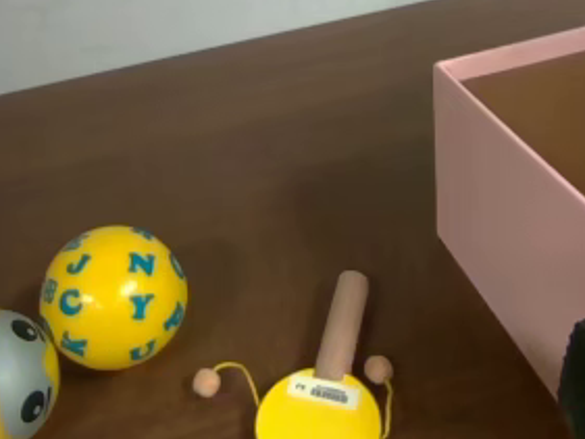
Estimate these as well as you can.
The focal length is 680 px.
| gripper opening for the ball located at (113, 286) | 2.4 inches. |
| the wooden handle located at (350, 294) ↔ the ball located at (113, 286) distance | 4.3 inches. |
